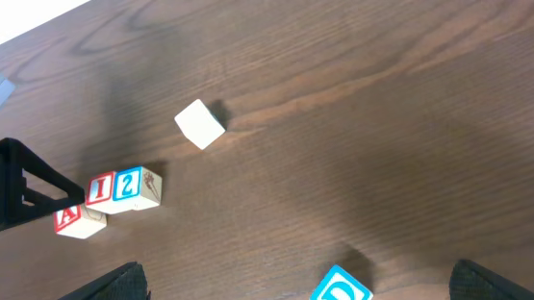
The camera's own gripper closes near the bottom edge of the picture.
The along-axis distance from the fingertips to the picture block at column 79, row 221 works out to 16.8 centimeters.
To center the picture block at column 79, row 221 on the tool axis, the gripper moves 19.9 centimeters left and 9.0 centimeters down.
